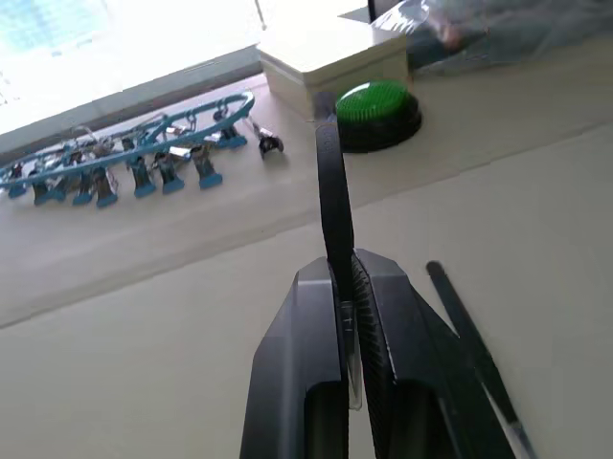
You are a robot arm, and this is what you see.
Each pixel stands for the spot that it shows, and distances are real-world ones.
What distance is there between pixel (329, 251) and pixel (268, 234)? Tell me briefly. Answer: ~14.7 cm
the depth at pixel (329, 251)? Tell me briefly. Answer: Somewhere near 9.4 cm.
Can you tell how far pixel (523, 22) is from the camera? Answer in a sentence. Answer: It's about 30.2 cm away.
